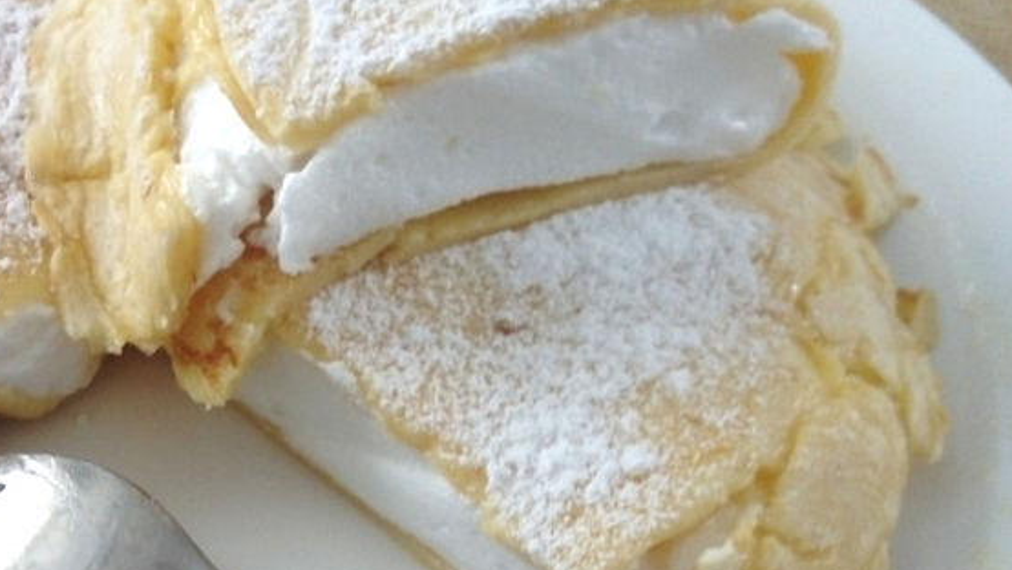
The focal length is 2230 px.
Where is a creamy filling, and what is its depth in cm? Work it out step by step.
Location: (497, 132)
Endpoints: (190, 203), (821, 44)
Size in pixels = √((821 - 190)² + (203 - 44)²) = 651 px
True size ≈ 10.7 cm
Distance from the camera = focal length · true size / size in pixels = 2230 · 10.7 / 651 = 36.7 cm
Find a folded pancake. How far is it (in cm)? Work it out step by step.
Location: (643, 432)
Endpoints: (265, 355), (901, 486)
Size in pixels = √((901 - 265)² + (486 - 355)²) = 649 px
True size ≈ 10.3 cm
Distance from the camera = focal length · true size / size in pixels = 2230 · 10.3 / 649 = 35.4 cm
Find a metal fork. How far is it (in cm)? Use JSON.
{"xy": [79, 563], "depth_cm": 36.2}
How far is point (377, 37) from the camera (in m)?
0.356
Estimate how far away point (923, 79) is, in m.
0.417
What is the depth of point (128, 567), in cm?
36.2
